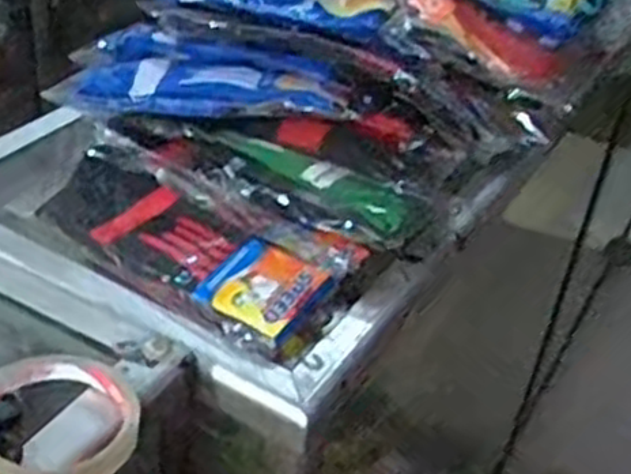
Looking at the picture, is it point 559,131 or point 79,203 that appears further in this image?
point 559,131

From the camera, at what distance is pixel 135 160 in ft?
2.368

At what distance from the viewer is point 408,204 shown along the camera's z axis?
675mm

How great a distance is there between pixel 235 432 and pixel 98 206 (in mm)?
209

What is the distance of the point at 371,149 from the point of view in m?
0.691

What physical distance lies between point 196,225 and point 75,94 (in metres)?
0.145

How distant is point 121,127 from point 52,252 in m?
0.155

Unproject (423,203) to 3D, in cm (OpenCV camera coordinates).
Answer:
(7.9, -2.4, 68.2)

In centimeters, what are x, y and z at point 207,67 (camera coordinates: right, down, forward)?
(-8.7, -13.6, 73.7)

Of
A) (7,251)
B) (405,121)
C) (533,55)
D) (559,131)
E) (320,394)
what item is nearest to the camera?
(320,394)

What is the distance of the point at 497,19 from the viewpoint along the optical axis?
3.109 ft

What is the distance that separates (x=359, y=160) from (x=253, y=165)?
3.20 inches

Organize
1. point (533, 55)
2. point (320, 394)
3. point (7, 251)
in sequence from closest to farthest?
1. point (320, 394)
2. point (7, 251)
3. point (533, 55)

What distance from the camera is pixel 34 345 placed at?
580 millimetres

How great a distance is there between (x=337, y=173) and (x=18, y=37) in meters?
1.817

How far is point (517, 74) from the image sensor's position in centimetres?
97.6

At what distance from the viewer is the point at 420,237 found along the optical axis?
2.265ft

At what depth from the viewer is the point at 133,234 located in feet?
2.144

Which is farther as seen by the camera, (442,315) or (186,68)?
(442,315)

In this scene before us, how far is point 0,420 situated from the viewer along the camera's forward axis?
50.6cm

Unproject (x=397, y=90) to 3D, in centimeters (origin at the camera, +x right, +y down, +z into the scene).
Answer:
(6.1, -10.9, 69.3)

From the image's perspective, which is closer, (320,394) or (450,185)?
(320,394)

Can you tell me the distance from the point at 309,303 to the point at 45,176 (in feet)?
0.813
